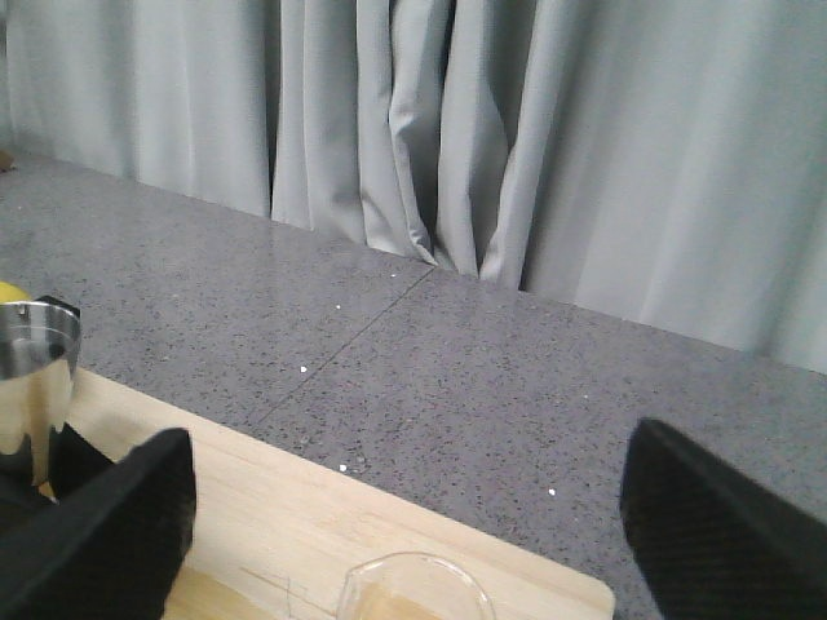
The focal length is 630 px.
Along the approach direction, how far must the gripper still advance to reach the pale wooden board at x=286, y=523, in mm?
141mm
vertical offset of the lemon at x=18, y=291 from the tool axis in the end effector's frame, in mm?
47mm down
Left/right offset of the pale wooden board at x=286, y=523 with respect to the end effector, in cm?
6.0cm left
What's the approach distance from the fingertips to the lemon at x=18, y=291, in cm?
22.6cm
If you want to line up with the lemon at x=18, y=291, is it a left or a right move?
left
